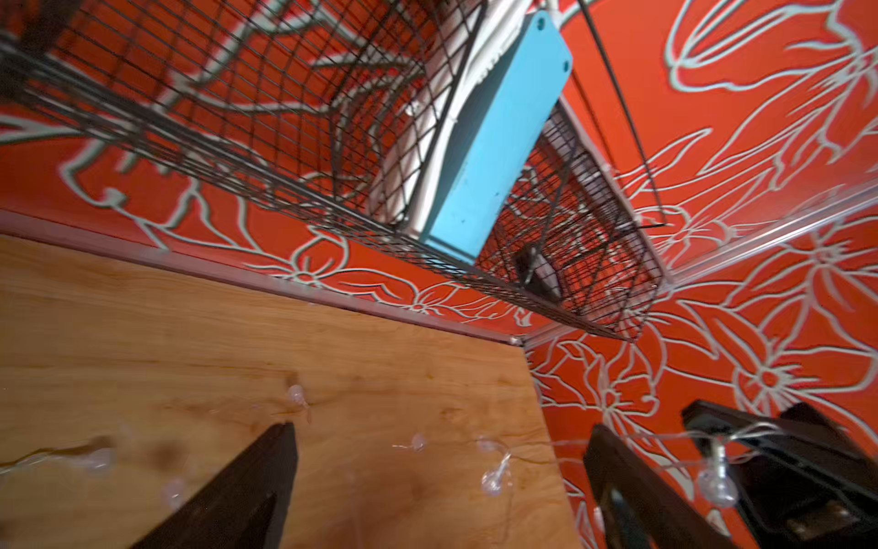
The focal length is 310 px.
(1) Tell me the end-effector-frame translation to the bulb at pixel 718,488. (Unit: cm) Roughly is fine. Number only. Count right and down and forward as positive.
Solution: [15, 10, 4]
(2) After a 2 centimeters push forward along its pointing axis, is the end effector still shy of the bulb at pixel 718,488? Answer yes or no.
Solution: Yes
